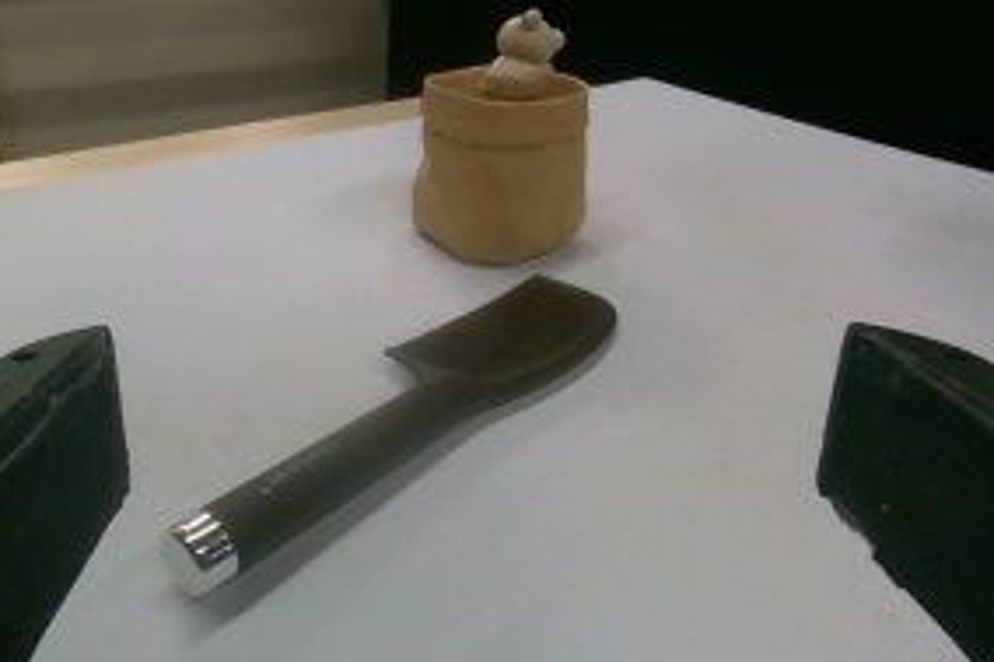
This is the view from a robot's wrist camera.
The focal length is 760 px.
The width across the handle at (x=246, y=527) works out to 2 centimetres.
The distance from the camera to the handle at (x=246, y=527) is 18 centimetres.
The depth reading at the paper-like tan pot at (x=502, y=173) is 33 centimetres.
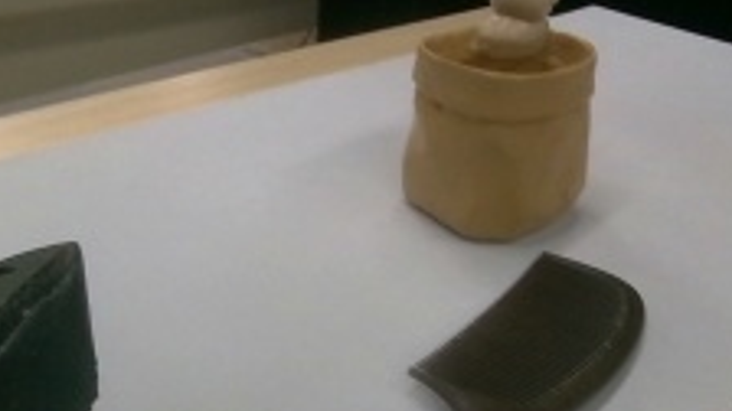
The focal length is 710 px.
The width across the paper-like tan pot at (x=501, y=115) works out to 7 centimetres.
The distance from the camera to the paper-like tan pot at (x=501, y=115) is 27 centimetres.
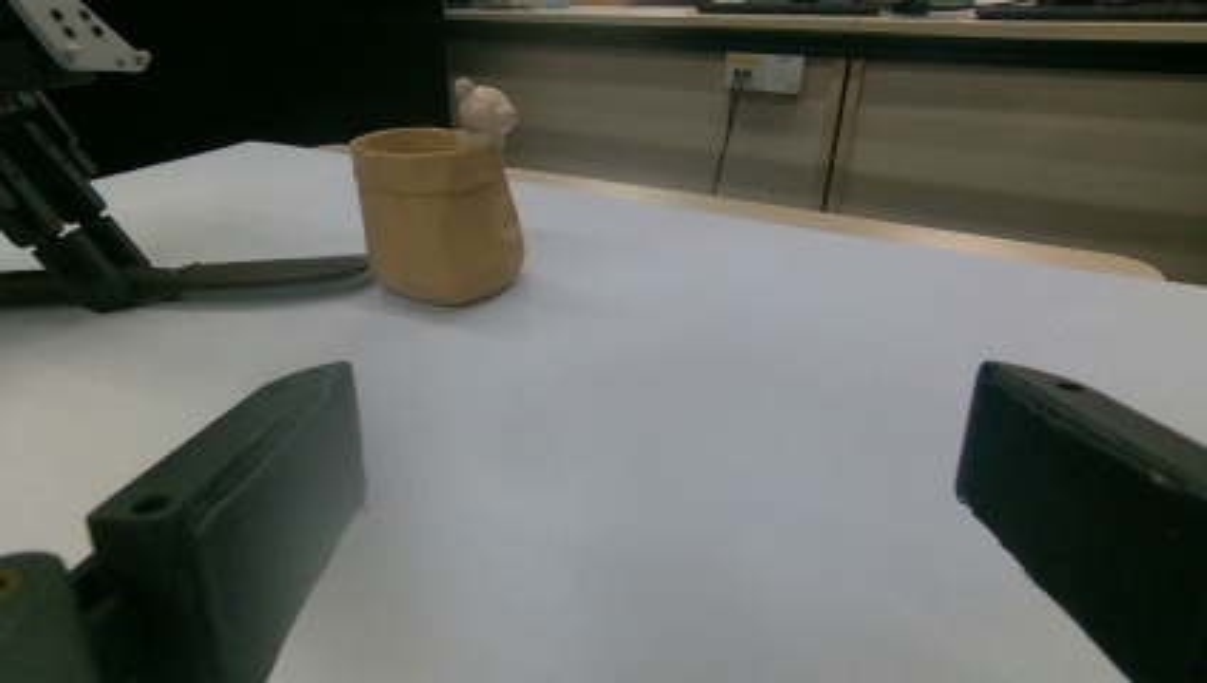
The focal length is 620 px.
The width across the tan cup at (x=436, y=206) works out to 7 centimetres.
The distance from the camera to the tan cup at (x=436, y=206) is 30 centimetres.
